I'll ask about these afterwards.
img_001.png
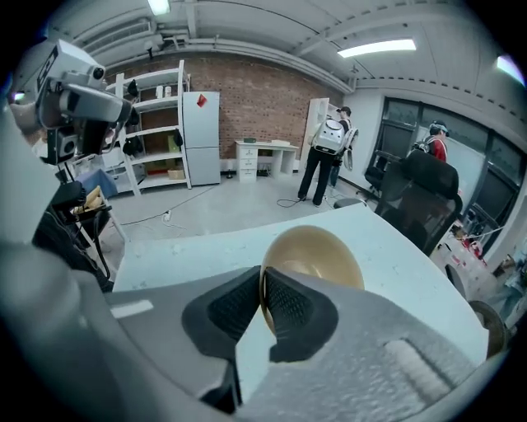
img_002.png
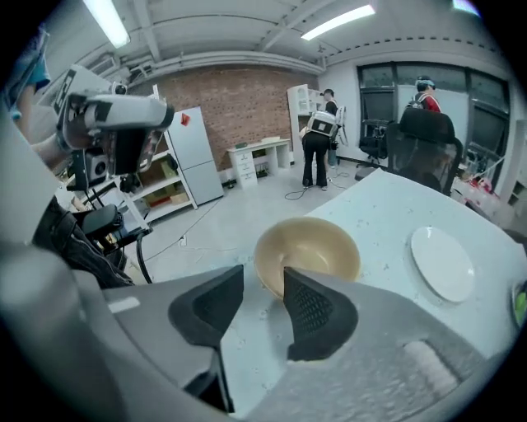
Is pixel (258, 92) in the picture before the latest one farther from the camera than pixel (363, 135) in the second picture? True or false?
false
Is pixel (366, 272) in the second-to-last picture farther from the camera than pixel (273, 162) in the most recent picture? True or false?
false
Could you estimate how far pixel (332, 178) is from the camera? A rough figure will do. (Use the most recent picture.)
2.1 meters
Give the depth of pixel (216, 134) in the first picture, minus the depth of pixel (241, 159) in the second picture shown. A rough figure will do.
-0.4 meters
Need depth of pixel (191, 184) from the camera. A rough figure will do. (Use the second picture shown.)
1.8 meters
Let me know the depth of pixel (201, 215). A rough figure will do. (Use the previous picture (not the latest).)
1.5 meters
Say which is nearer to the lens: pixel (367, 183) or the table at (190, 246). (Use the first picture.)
the table at (190, 246)
